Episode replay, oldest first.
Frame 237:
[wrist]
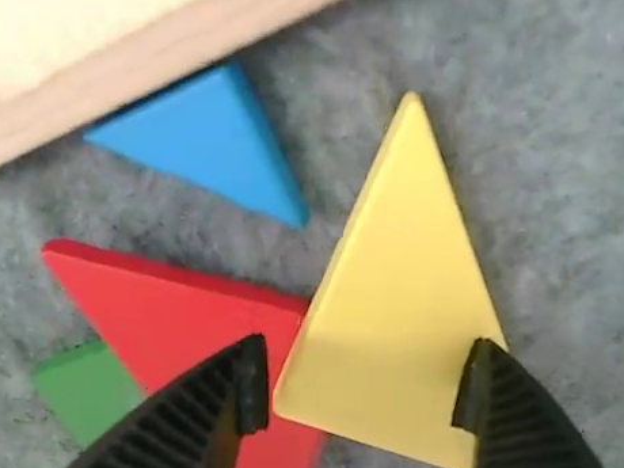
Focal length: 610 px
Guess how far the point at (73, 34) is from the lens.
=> Around 107 millimetres.
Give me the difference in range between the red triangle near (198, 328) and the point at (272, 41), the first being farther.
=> Around 21 millimetres.
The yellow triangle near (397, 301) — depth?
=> Around 115 millimetres.
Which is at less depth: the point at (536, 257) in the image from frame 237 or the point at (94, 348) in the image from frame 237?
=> The point at (536, 257) in the image from frame 237.
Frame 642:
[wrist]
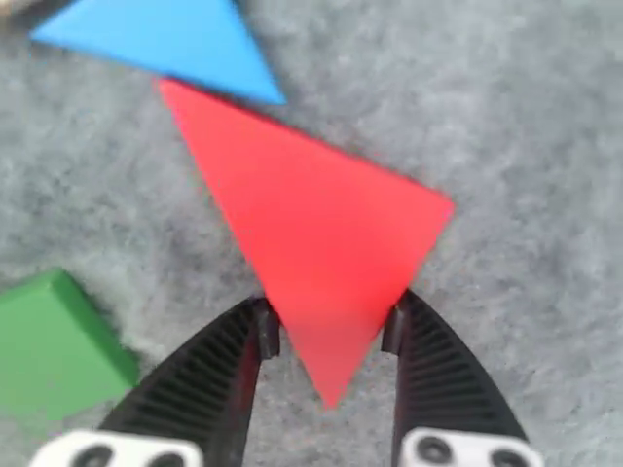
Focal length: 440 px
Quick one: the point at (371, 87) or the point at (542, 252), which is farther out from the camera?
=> The point at (542, 252).
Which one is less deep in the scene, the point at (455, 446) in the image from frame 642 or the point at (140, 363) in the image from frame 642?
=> The point at (455, 446) in the image from frame 642.
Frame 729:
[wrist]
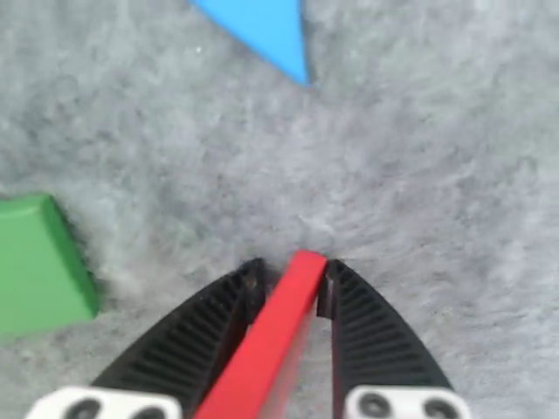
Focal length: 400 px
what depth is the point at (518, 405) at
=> Around 190 millimetres.
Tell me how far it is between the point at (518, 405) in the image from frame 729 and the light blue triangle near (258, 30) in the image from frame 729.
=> Around 205 millimetres.
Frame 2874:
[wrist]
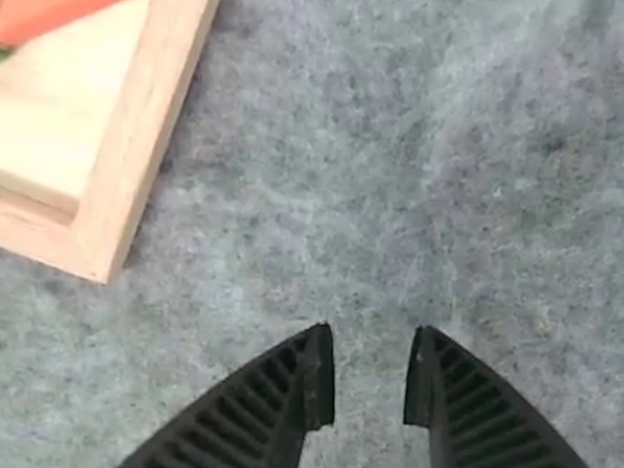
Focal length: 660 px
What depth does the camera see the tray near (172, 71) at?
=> Around 133 millimetres.
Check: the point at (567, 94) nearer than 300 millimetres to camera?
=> Yes.
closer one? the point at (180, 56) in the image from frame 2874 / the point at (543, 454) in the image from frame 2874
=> The point at (543, 454) in the image from frame 2874.
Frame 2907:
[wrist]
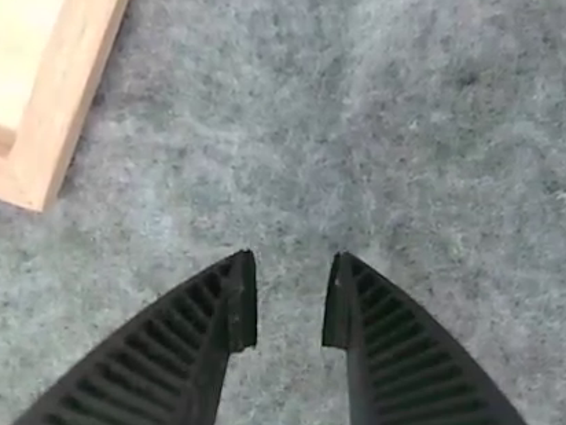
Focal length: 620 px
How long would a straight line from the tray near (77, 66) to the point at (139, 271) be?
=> Around 48 millimetres.
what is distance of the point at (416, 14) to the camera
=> Around 137 millimetres.
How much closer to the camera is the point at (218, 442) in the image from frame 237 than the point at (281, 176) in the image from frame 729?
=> 24 millimetres.
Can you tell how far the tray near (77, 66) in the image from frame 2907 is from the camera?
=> Around 129 millimetres.
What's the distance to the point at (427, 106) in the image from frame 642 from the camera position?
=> Around 112 millimetres.
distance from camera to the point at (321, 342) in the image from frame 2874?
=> Around 121 millimetres.
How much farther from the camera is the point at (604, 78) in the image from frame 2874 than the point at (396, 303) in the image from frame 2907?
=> 22 millimetres.
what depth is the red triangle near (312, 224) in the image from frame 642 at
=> Around 118 millimetres.
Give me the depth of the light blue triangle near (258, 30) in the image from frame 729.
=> Around 101 millimetres.
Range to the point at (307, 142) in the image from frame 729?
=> Around 120 millimetres.
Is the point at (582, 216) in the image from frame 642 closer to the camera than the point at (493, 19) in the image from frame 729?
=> No.
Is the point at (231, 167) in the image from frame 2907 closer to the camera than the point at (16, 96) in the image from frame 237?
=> No.
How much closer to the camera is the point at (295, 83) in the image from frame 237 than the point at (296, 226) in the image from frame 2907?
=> 37 millimetres.
